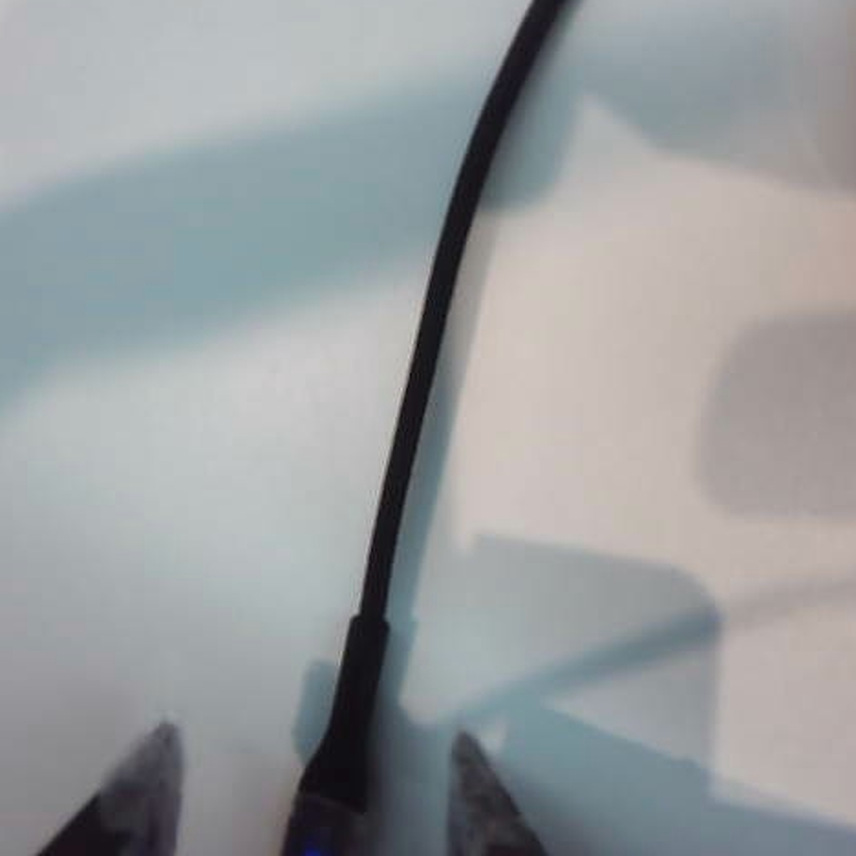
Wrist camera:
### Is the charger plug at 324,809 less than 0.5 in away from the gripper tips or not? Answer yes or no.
No

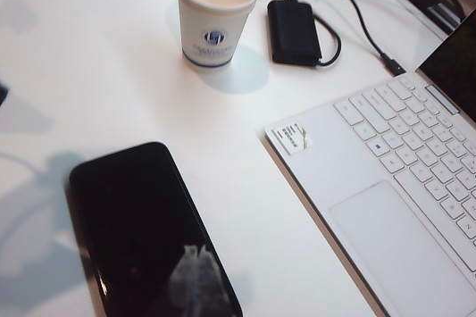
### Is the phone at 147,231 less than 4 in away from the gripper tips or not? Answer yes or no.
No

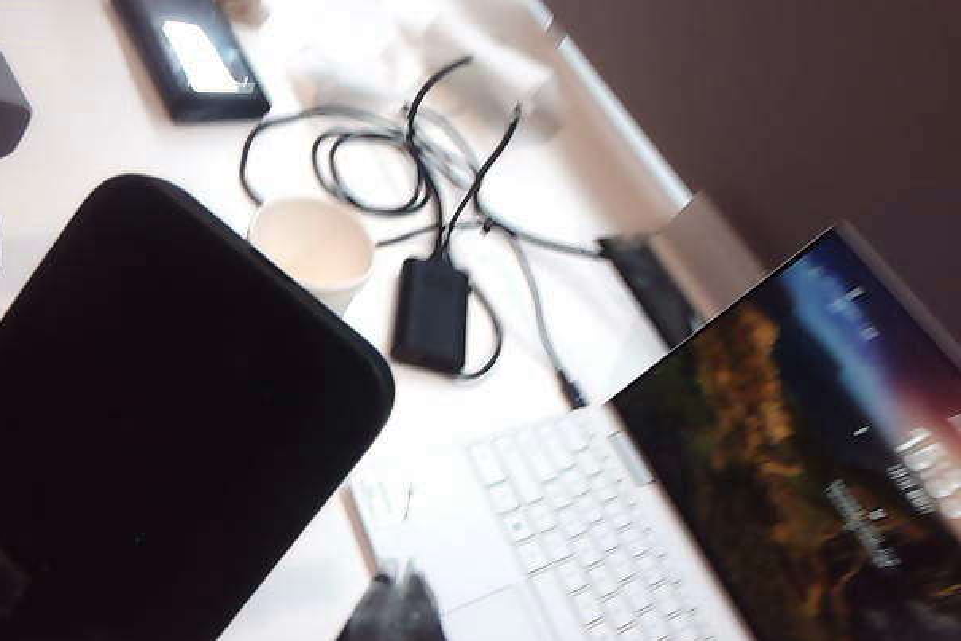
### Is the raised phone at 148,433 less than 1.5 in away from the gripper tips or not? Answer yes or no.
No

